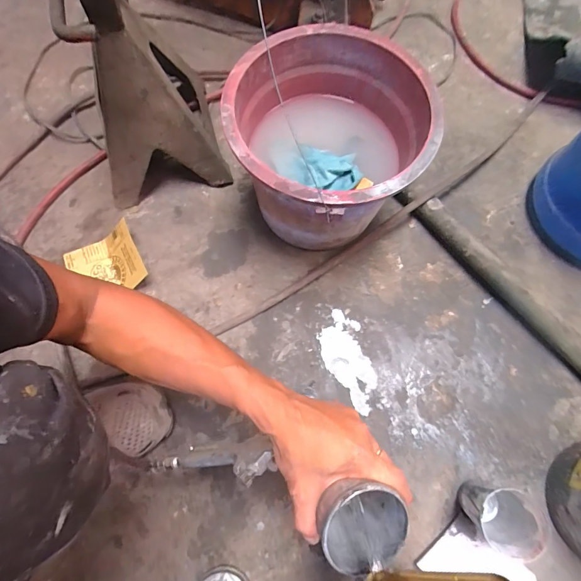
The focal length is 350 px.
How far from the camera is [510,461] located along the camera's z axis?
524mm

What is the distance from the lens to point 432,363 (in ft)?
1.880

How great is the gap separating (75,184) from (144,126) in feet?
0.761

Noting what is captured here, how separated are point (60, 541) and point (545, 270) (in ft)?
2.403

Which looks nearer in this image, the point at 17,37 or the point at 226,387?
the point at 226,387

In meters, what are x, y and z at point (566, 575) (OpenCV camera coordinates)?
(0.383, 0.395, 0.488)

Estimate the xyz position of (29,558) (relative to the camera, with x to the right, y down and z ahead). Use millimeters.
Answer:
(-131, 135, 177)

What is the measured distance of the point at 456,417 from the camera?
0.550 m

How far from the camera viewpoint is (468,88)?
2.385ft

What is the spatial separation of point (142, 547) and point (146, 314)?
37.1 cm

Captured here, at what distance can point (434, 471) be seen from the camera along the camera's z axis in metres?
0.529

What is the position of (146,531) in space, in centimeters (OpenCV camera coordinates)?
(-20.2, 33.7, 49.5)

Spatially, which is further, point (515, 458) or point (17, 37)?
point (17, 37)

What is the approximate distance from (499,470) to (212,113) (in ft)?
2.627

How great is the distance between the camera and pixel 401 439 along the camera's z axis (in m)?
0.538

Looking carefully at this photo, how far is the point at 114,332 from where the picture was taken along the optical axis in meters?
0.324

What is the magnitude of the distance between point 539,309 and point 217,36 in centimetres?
84.8

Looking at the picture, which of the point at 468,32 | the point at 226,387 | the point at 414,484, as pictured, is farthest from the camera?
the point at 468,32

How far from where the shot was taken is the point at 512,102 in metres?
0.715

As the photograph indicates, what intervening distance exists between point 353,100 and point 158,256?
1.383 feet

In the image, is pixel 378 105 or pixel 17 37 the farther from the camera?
pixel 17 37

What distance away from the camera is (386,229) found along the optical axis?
24.99 inches

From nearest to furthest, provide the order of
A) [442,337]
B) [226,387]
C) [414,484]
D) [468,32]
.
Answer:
[226,387] → [414,484] → [442,337] → [468,32]
